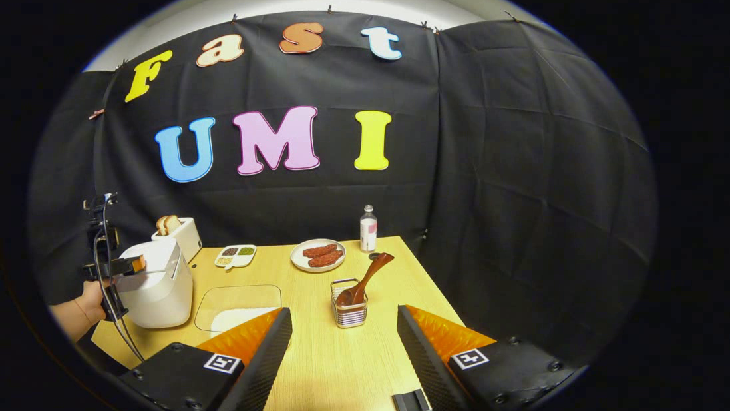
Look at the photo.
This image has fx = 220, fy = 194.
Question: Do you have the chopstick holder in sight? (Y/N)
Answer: Y

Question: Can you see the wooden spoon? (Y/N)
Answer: Y

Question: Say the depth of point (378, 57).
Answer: Approximately 31.8 in.

